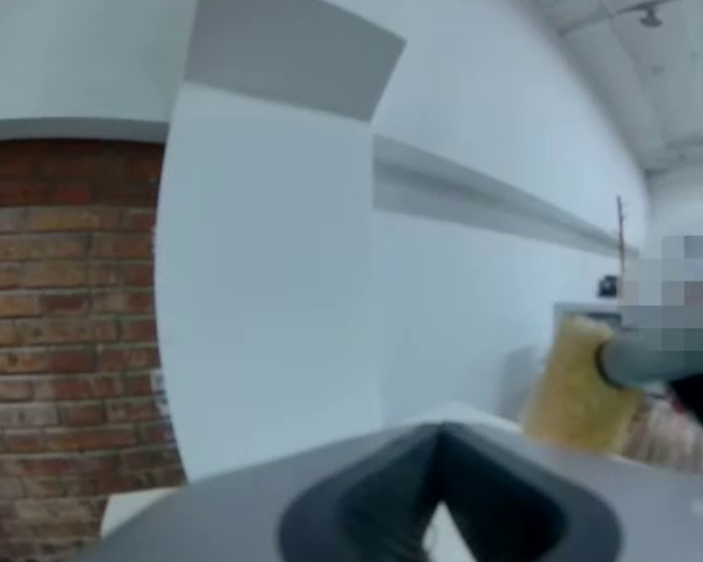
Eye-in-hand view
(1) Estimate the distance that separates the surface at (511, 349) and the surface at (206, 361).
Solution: Approx. 1.180 meters
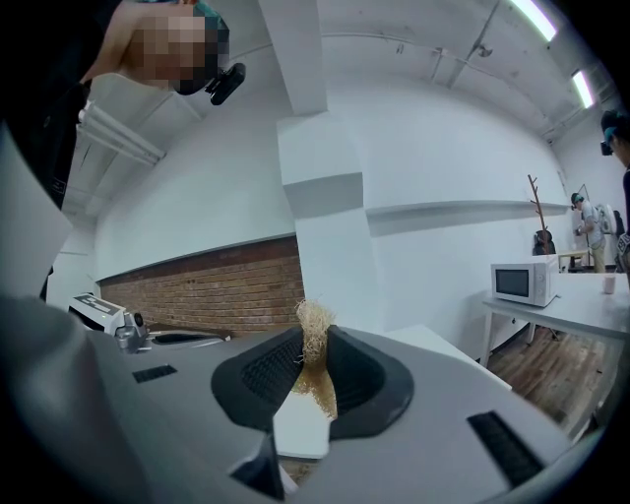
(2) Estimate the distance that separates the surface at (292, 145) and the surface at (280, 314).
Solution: Approx. 1.062 meters
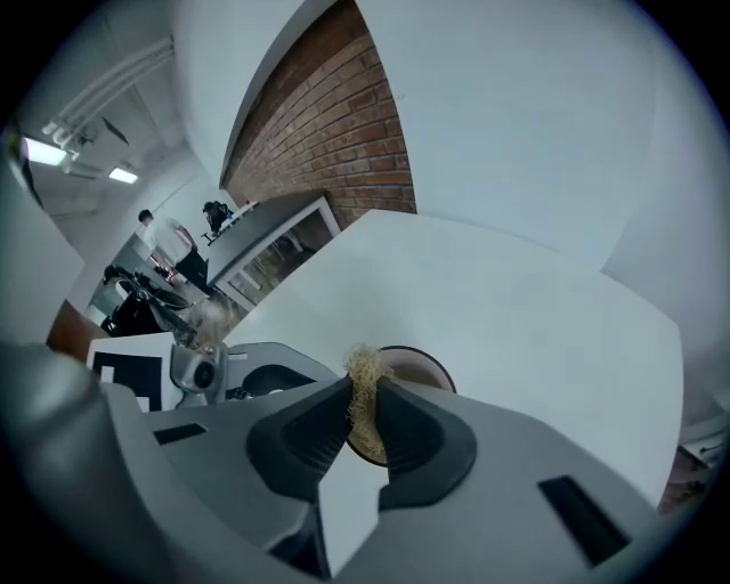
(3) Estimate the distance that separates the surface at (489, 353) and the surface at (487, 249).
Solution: Approx. 0.188 meters
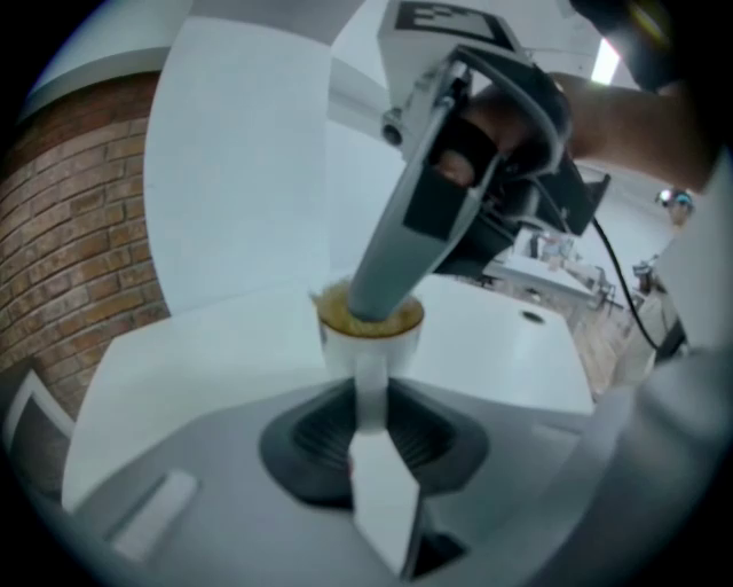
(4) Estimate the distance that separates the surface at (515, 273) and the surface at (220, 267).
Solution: Approx. 1.209 meters
